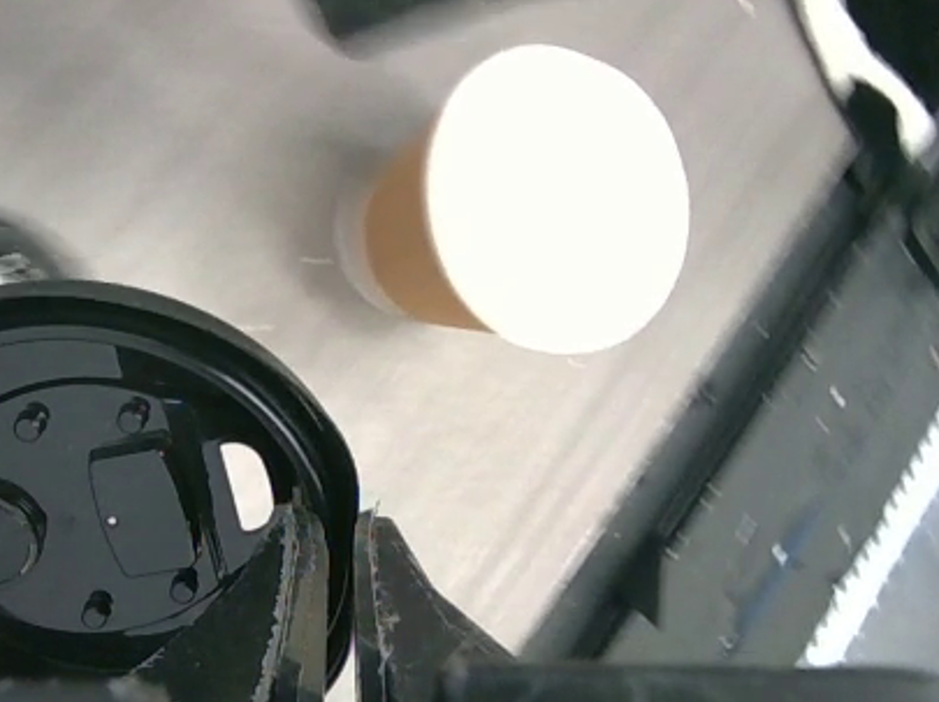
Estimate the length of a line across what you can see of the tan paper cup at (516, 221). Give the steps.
Real size ≈ 8.7 cm
Endpoints: (488, 332), (562, 47)
Apparent size = √((562 − 488)² + (332 − 47)²) = 294 px
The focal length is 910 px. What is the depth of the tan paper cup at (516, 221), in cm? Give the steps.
Distance = focal length × real size ÷ apparent size = 910 × 8.7 ÷ 294 = 26.9 cm
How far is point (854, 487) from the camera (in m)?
0.47
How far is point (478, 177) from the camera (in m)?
0.26
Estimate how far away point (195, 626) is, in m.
0.09
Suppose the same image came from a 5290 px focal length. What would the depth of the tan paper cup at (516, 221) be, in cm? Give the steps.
Distance = focal length × real size ÷ apparent size = 5290 × 8.7 ÷ 294 = 156.5 cm
